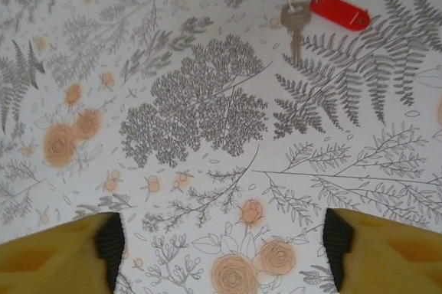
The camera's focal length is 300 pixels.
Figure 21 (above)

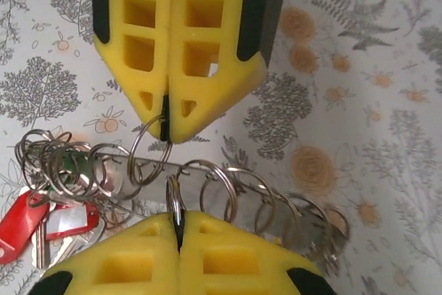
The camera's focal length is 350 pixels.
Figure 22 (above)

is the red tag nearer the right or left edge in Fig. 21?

Right

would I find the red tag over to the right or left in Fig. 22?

Left

